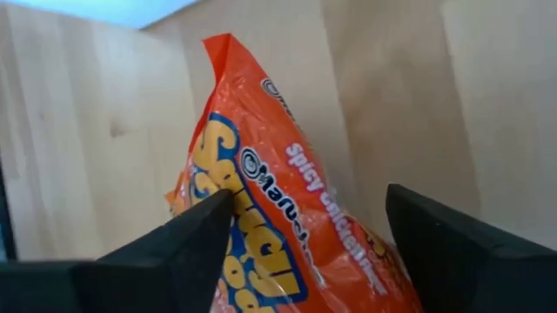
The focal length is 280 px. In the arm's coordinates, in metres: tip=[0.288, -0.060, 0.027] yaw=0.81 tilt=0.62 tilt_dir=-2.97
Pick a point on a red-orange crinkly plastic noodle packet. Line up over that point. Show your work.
Red-orange crinkly plastic noodle packet: at (287, 216)
Spot straight below the gripper: (304, 202)
Error right in the image ≈ 0.002 m
Error up in the image ≈ -0.002 m
Image right, in the arm's axes = (cos(yaw), sin(yaw)) = (cos(0.81), sin(0.81)) = (0.689, 0.724)
Image up, in the arm's axes = (-sin(yaw), cos(yaw)) = (-0.724, 0.689)
Move = error right × image right + error up × image up = 0.002 × (0.689, 0.724) + (-0.002) × (-0.724, 0.689) = (0.003, 0.000) m
New position = tip + move = (0.288, -0.060) + (0.003, 0.000) = (0.291, -0.060) m
Distance to move = √(0.003² + 0.000²) = 0.003 m
Lined up before the move (within 0.02 m)? 0.003 < 0.02, so yes
